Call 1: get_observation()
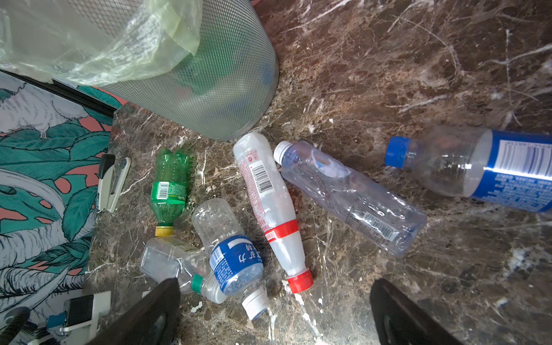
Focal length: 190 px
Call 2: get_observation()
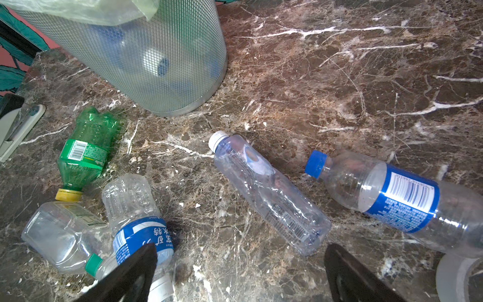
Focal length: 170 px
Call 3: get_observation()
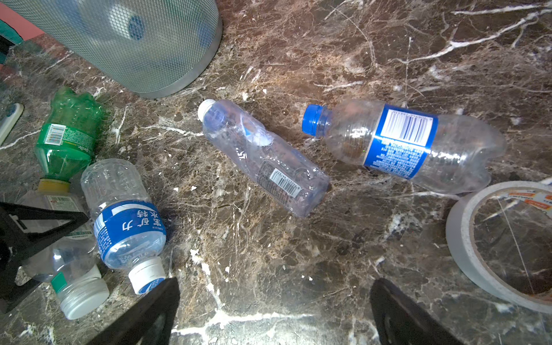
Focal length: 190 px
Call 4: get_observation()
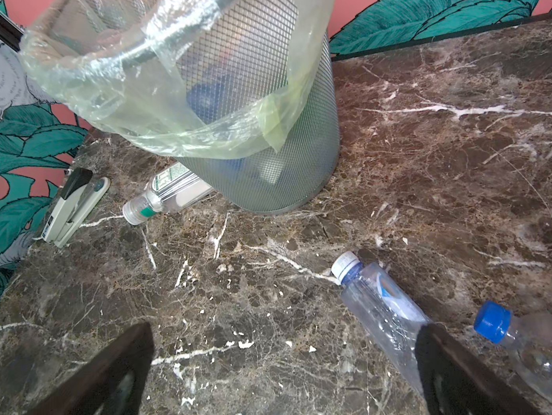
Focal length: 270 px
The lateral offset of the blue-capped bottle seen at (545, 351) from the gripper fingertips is 0.21 meters right.
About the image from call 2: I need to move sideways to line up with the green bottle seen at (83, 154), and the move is 0.26 meters left.
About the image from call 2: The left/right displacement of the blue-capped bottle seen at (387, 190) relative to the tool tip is 0.14 meters right.
